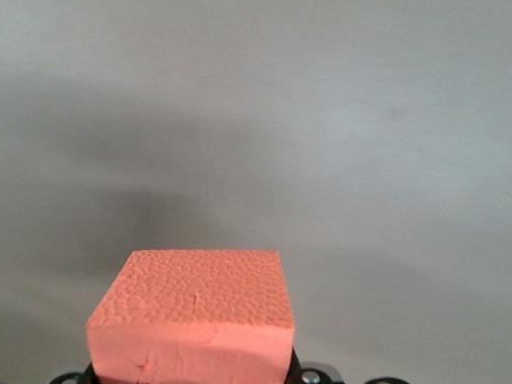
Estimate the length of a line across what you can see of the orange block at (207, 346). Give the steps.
Actual size: about 5.8 cm
Edge pixels: (89, 346), (292, 346)
Apparent size = 292 - 89 = 203 px
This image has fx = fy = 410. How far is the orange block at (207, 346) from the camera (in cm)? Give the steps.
Distance from the camera = focal length * actual size / apparent size = 410 * 5.8 / 203 = 11.7 cm
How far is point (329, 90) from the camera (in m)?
0.282
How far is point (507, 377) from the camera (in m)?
0.308
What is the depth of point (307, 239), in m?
0.300
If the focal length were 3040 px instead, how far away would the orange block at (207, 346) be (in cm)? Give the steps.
Distance from the camera = focal length * actual size / apparent size = 3040 * 5.8 / 203 = 86.9 cm
